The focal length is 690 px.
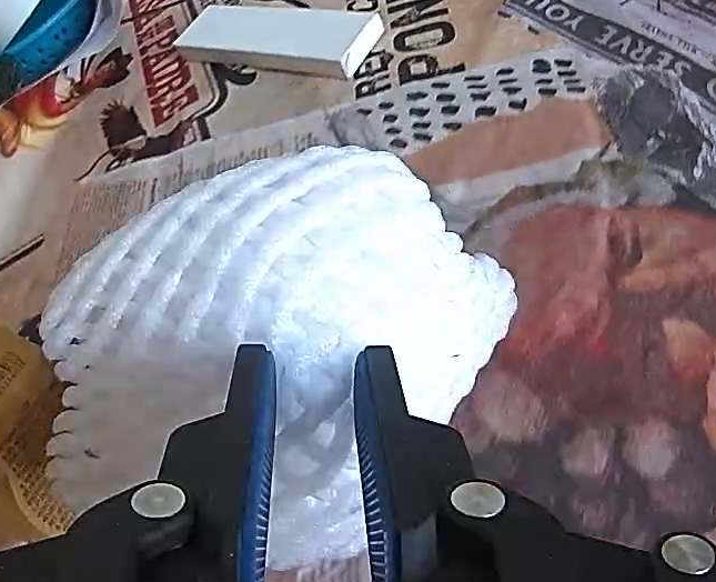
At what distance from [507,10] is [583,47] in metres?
0.059

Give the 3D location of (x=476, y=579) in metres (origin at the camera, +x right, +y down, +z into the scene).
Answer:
(0.014, 0.033, 0.073)

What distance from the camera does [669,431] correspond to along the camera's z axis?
237 mm

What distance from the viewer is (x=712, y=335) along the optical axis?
249mm

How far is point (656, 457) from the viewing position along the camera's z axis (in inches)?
9.19

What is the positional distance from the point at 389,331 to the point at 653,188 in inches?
8.55

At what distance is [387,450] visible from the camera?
0.297 feet

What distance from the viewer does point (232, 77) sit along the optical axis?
44.1 centimetres

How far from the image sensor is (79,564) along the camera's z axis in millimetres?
66

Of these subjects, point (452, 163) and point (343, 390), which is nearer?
point (343, 390)

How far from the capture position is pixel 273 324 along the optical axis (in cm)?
12.4

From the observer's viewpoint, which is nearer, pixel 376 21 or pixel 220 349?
pixel 220 349

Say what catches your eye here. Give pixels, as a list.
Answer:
- white foam fruit net (278, 267)

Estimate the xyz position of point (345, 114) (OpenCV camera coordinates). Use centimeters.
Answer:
(-0.7, -10.1, 38.5)

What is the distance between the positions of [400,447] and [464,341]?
53 millimetres

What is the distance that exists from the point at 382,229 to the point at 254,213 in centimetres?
2.6

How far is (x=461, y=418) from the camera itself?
268 mm
